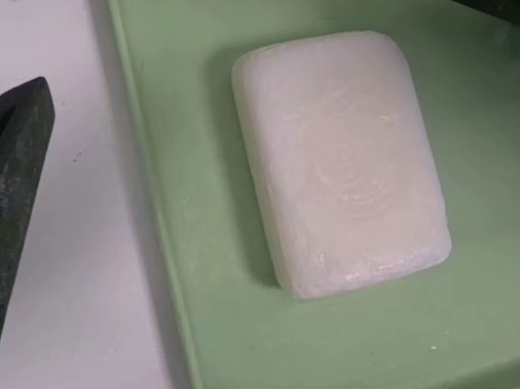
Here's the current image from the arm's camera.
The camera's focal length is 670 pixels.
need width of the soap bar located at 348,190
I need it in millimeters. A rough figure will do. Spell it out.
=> Sixty-two millimetres
